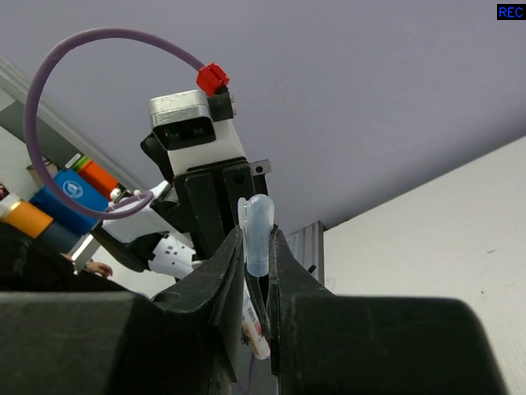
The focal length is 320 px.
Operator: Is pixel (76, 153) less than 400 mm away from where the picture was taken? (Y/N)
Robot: N
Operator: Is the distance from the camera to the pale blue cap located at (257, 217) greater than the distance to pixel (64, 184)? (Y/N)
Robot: N
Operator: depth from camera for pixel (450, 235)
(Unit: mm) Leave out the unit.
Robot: 574
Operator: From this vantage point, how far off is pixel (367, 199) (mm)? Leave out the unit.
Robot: 796
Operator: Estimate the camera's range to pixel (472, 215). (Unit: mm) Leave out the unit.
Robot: 572
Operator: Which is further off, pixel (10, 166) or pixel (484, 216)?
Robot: pixel (10, 166)
